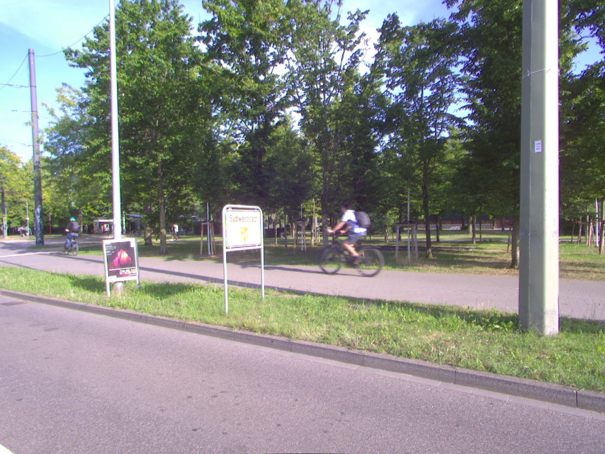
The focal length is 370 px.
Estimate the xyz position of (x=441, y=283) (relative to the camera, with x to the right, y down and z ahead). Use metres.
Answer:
(3.04, 1.19, 8.11)

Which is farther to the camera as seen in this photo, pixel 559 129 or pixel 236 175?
pixel 236 175

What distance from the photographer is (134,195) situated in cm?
1827

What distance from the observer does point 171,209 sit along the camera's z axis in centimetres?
1951

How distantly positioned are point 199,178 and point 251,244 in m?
10.2

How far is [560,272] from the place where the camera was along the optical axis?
15.0 ft

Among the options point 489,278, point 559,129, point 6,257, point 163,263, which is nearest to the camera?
point 559,129

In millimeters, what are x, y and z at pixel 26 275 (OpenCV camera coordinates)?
(-8540, 1431, 11503)

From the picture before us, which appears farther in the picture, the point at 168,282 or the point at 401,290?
the point at 168,282

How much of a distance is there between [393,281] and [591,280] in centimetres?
434

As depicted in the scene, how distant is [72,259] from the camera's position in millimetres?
15864

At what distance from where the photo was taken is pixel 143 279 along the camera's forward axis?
940 centimetres

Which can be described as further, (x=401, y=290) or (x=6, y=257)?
(x=6, y=257)

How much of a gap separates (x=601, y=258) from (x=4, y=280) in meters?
19.3

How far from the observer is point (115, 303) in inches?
284

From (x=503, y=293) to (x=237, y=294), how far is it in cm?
514

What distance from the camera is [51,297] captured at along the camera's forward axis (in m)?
8.23

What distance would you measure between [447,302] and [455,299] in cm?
27

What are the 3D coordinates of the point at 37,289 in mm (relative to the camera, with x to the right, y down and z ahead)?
(-6622, 1494, 9275)

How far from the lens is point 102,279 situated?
32.4ft

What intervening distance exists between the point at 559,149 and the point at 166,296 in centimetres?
711

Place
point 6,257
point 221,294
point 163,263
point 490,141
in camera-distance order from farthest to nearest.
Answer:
point 6,257 → point 163,263 → point 490,141 → point 221,294

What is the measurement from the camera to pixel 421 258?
13986 mm
